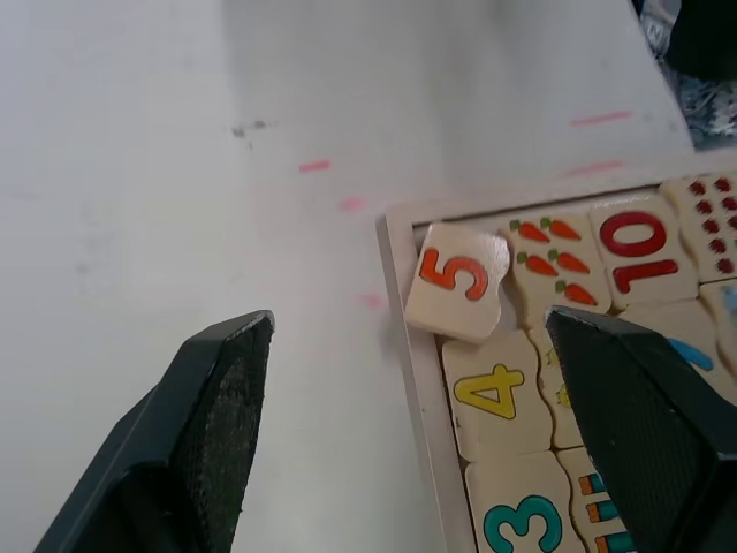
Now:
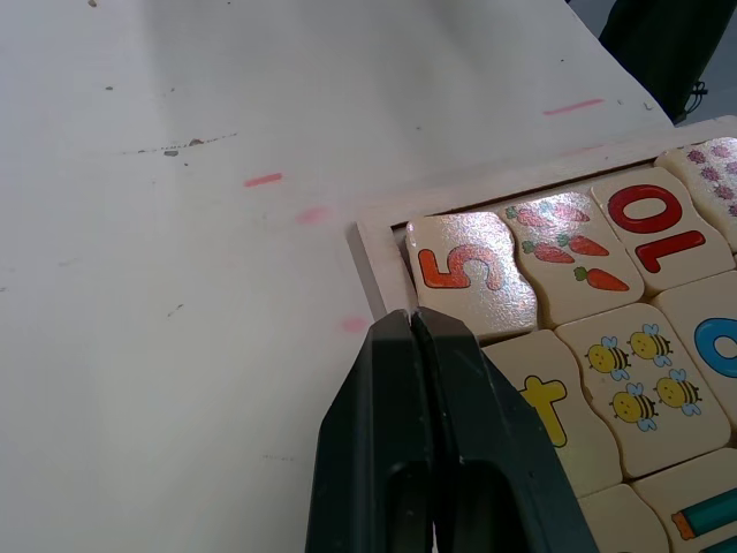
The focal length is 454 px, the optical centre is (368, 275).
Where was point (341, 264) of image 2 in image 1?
[368, 251]
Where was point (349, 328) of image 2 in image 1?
[368, 306]
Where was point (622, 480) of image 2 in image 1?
[549, 449]
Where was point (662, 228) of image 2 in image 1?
[643, 254]
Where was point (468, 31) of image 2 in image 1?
[517, 25]
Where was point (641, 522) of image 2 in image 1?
[555, 478]
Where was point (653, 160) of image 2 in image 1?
[657, 186]
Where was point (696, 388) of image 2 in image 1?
hidden
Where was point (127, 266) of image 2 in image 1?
[202, 233]
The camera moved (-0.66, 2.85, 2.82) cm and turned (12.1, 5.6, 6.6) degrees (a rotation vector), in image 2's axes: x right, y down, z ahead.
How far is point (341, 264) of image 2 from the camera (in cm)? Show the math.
Match in image 1: (368, 251)
Lens distortion: small
Without the rotation = (368, 251) rotated by (-12.1, -5.6, -6.6) degrees = (326, 350)
Shift in y = 350 - 264 = 86 px
Pixels from centre = 350 - 275 = 75 px
Depth = (focal length · move down - pixels from centre · move ahead) / shift = (454 · 2.85 - 75 · 2.82) / 86 = (1293.9 - 211.5) / 86 = 1082.4 / 86 = 12.6 cm
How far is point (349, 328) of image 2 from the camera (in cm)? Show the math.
Match in image 1: (368, 306)
Lens distortion: small
Without the rotation = (368, 306) rotated by (-12.1, -5.6, -6.6) degrees = (332, 408)
Shift in y = 408 - 328 = 80 px
Pixels from centre = 408 - 275 = 133 px
Depth = (focal length · move down - pixels from centre · move ahead) / shift = (454 · 2.85 - 133 · 2.82) / 80 = (1293.9 - 375.06) / 80 = 918.84 / 80 = 11.5 cm
